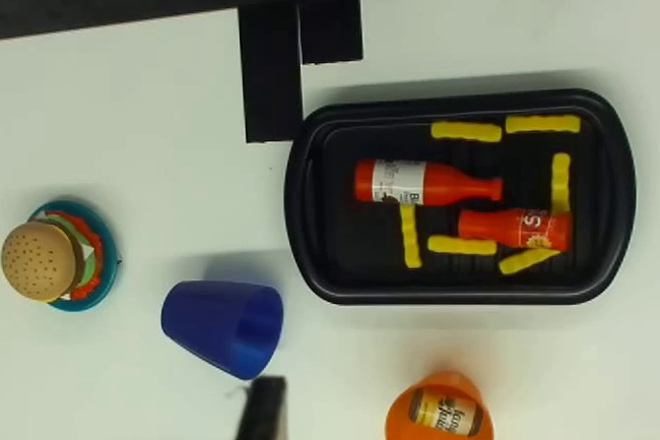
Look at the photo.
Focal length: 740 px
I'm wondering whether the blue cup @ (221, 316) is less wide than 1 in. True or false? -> False.
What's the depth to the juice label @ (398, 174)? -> 21.9 in.
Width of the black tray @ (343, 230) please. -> 6.0 in.
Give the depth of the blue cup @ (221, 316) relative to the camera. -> 22.6 in.
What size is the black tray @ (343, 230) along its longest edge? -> 10.2 in.
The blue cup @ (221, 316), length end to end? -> 3.9 in.
